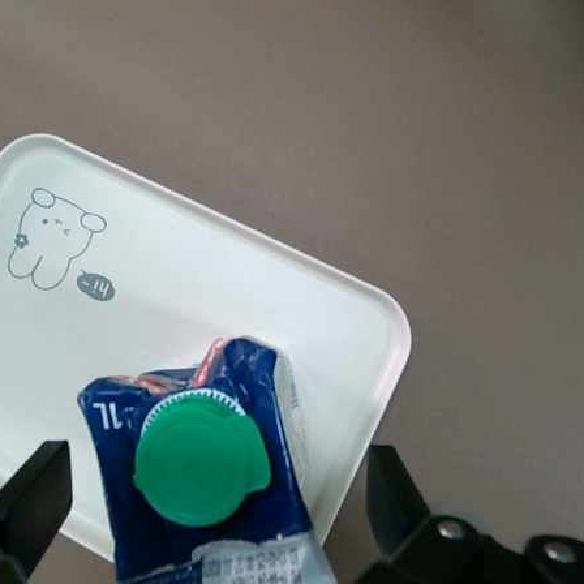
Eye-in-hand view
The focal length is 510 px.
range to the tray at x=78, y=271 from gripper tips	0.221 metres
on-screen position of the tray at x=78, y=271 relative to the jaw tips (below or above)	Above
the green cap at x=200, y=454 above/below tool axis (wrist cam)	Up 0.018 metres
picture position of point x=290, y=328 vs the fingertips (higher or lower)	Higher
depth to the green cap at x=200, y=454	0.127 metres
